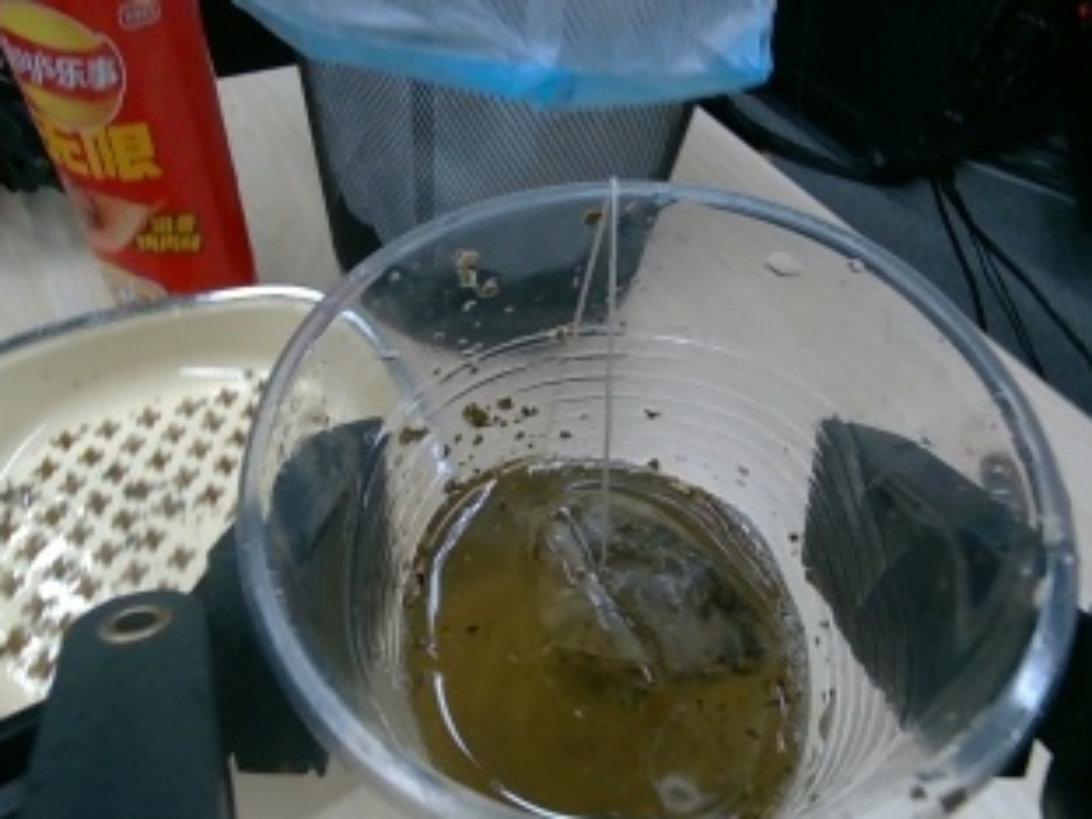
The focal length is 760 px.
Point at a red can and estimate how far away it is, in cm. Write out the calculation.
Location: (106, 57)
Edge pixels: (52, 157), (219, 118)
Size in the image = √((219 − 52)² + (157 − 118)²) = 171 px
True size ≈ 6.5 cm
Distance from the camera = focal length × true size / size in the image = 760 × 6.5 / 171 = 28.9 cm
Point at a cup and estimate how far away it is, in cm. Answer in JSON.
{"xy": [663, 330], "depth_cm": 13.7}
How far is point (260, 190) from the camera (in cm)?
48.3
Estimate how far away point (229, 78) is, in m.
0.558
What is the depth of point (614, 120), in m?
0.341
